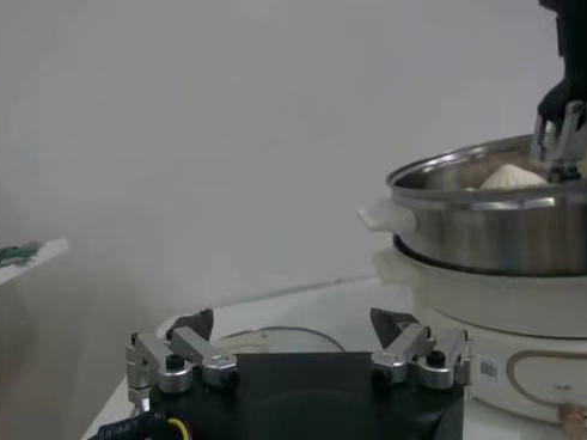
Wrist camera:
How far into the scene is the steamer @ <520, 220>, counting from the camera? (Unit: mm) 303 mm
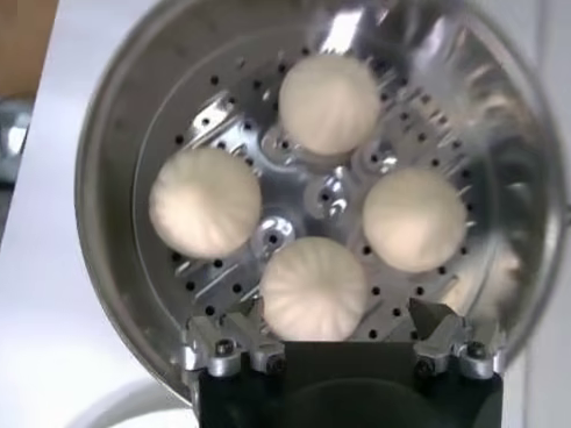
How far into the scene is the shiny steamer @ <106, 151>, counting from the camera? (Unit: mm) 237 mm
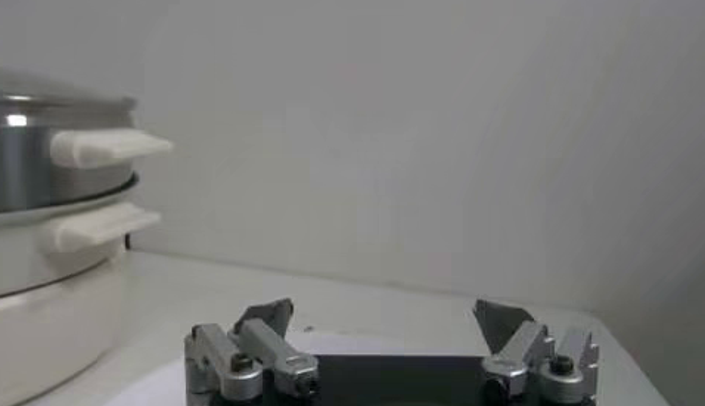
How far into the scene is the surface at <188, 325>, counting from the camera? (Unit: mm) 503 mm
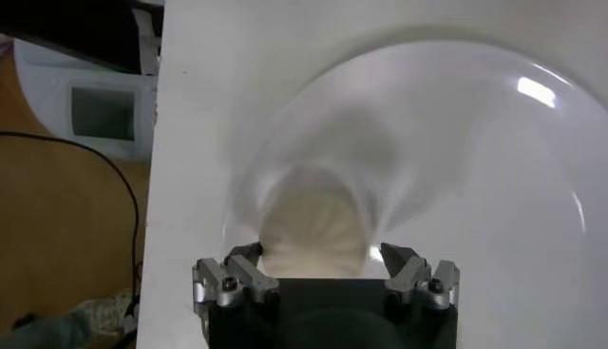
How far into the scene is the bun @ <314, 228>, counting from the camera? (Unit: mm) 229 mm
